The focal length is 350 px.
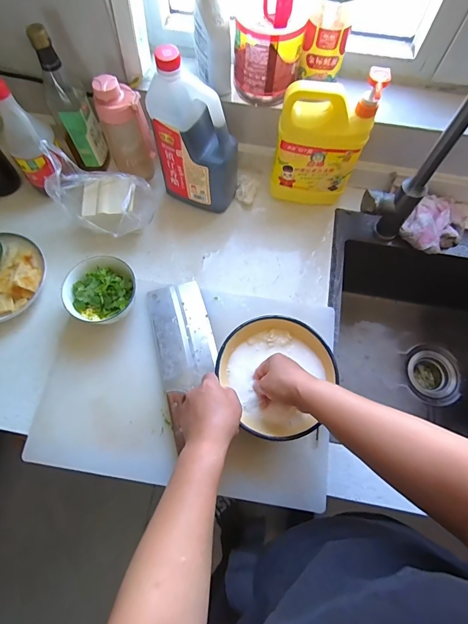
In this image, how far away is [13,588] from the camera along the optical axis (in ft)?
3.926

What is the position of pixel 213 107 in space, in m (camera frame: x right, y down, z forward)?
(-0.032, -0.312, 0.530)

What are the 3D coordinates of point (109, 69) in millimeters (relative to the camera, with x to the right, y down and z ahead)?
(-219, -427, 607)

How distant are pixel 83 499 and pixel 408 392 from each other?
128.0 cm

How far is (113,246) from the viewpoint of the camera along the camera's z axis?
0.665 meters

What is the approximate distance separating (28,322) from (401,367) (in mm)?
780

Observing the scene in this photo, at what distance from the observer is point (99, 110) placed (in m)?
0.576

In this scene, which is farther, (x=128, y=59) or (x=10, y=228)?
(x=10, y=228)

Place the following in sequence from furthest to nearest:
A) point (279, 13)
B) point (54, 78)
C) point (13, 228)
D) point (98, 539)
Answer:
point (98, 539)
point (13, 228)
point (54, 78)
point (279, 13)

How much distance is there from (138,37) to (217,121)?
0.672 ft

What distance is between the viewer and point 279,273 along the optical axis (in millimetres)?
656

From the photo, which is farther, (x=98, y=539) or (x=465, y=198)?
(x=98, y=539)

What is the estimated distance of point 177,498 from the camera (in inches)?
13.93

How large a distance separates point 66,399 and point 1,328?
0.582ft

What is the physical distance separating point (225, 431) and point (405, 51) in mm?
724

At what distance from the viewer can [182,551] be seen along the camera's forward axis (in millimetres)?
313

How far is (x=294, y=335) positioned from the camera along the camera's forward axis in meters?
0.543

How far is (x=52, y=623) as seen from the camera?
123.5cm

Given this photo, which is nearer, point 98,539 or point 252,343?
point 252,343

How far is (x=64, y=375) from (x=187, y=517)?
34.5 cm

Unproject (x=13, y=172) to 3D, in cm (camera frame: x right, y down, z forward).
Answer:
(-44.6, -28.2, 69.7)

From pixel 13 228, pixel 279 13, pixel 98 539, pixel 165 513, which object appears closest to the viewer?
pixel 165 513

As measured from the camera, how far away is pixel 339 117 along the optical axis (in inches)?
21.61
